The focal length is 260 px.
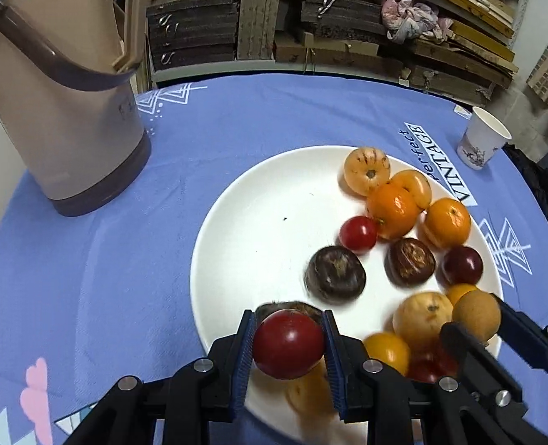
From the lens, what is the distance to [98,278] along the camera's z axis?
19.1 cm

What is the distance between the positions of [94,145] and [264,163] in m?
0.172

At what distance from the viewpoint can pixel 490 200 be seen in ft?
0.884

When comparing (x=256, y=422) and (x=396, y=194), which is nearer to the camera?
(x=256, y=422)

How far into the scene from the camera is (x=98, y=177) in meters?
0.223

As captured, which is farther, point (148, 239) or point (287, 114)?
point (287, 114)

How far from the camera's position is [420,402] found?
55mm

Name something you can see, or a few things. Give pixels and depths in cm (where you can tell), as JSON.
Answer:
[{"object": "plate", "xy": [246, 236], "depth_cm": 20.5}, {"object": "thermos", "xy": [67, 106]}, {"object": "cup", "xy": [481, 140], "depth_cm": 26.9}, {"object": "blurred orange fruit", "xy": [309, 390], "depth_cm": 11.6}, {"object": "red tomato", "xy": [289, 344], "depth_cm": 9.4}, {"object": "dark fruit", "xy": [284, 306]}]

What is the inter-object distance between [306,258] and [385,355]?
100 millimetres

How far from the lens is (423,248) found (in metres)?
0.185

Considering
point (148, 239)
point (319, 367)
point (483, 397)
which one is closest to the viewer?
point (483, 397)

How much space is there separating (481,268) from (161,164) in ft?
1.129

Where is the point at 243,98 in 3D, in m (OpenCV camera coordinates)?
(-0.046, -0.187, 0.352)

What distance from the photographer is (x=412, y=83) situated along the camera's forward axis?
100.4 centimetres

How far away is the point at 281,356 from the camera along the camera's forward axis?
0.093 m

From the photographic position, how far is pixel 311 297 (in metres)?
0.184

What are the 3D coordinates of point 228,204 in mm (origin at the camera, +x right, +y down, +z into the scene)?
(-36, -15, 200)

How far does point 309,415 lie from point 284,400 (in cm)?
1.8
